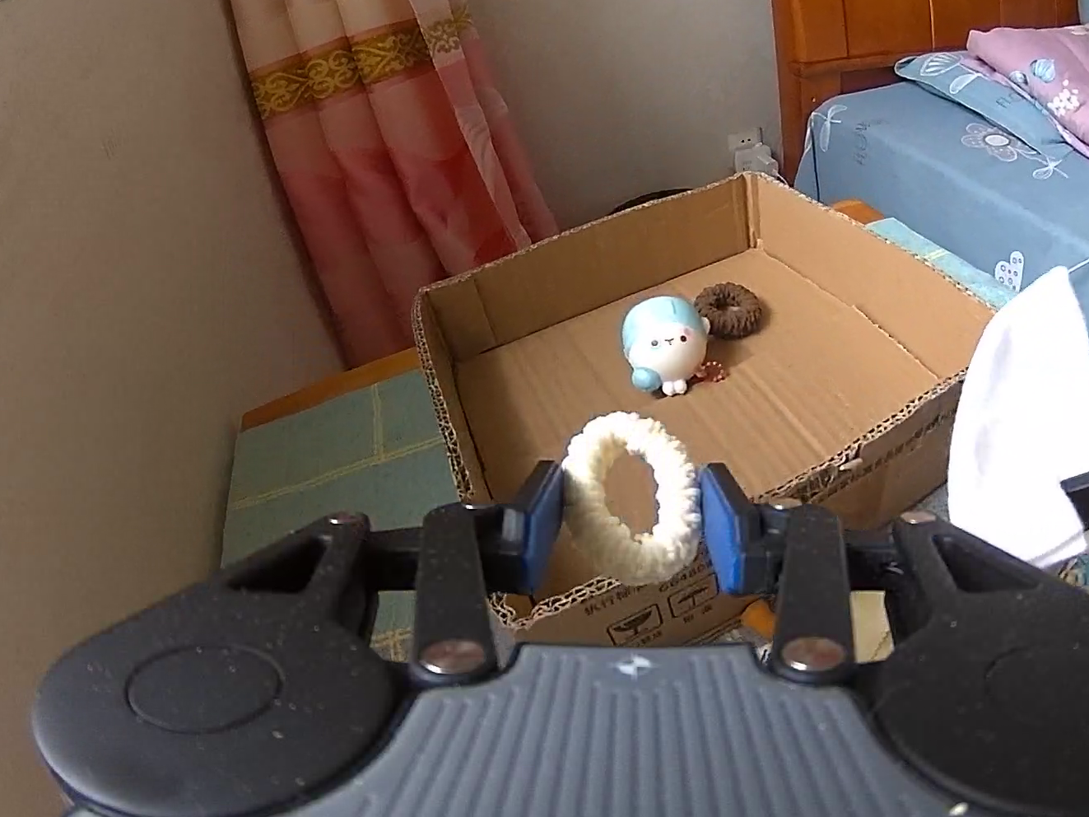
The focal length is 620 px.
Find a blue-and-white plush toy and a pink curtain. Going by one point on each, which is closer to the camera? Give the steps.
Blue-and-white plush toy: pixel (666, 347), depth ≈ 31.7 cm
Pink curtain: pixel (369, 108), depth ≈ 66.7 cm
Comparison: 31.7 < 66.7
Answer: blue-and-white plush toy
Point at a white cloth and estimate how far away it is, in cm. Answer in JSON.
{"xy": [1024, 421], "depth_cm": 12.1}
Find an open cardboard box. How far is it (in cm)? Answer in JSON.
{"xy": [888, 437], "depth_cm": 21.1}
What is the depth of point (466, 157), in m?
0.764
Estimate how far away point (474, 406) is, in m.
0.355
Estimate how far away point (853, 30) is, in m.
1.053
